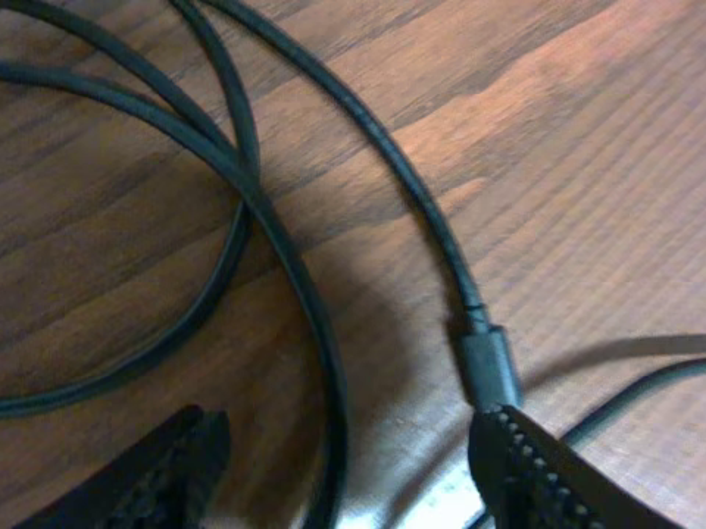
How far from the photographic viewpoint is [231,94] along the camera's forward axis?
11.8 centimetres

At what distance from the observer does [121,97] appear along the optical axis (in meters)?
0.113

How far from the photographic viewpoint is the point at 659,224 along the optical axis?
0.447 feet

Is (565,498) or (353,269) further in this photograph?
(353,269)

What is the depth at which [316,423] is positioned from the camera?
0.377ft

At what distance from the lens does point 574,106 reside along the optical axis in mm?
135

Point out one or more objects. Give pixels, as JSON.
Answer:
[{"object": "looped black cable", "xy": [244, 221]}]

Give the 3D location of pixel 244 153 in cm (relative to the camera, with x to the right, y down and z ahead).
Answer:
(-2.7, -2.7, 11.7)

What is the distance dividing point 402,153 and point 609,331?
0.074m

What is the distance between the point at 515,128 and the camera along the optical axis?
0.432ft

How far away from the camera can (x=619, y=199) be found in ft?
0.442

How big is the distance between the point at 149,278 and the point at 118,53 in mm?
55

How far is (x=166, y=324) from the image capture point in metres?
0.112

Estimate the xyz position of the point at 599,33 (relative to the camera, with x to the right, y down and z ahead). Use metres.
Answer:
(0.072, -0.068, 0.139)

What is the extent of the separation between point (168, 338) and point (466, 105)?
0.097m

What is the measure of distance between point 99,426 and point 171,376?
19 mm
